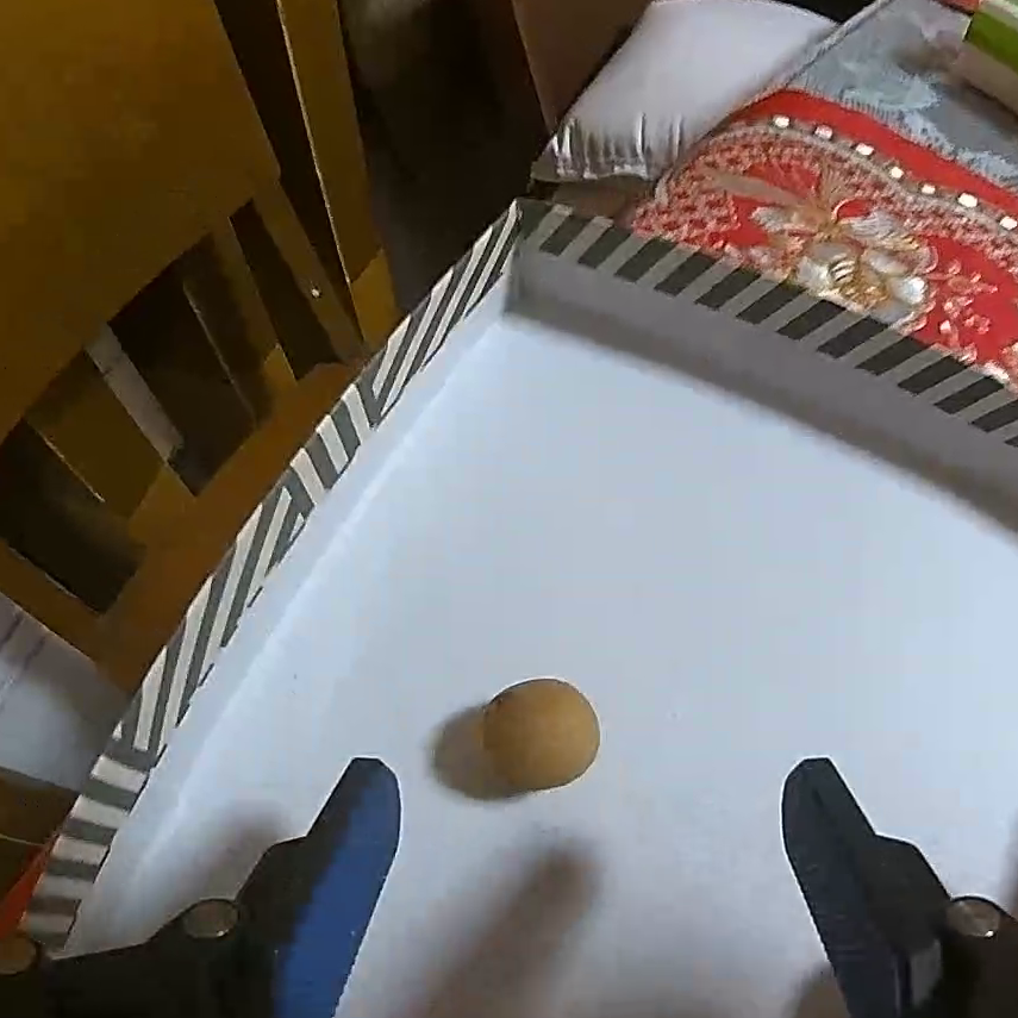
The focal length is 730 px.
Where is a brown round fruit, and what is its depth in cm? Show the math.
Location: (541, 726)
Edge pixels: (482, 742), (598, 725)
Apparent size = √((598 − 482)² + (742 − 725)²) = 117 px
Real size ≈ 2.5 cm
Depth = focal length × real size / apparent size = 730 × 2.5 / 117 = 15.6 cm
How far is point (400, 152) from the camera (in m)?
0.67
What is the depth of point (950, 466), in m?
0.20
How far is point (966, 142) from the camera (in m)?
0.31
